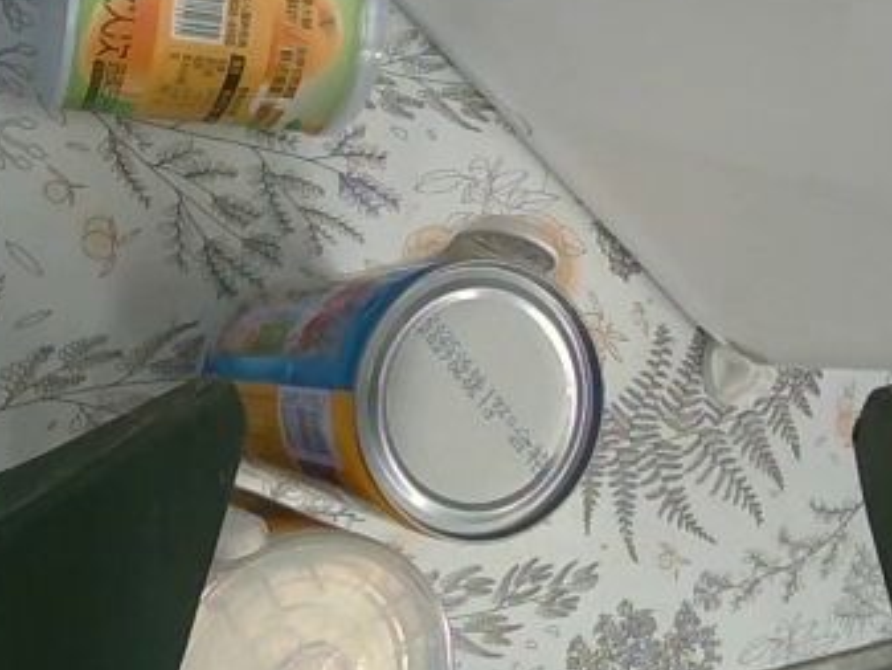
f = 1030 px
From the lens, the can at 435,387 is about 23 centimetres away.
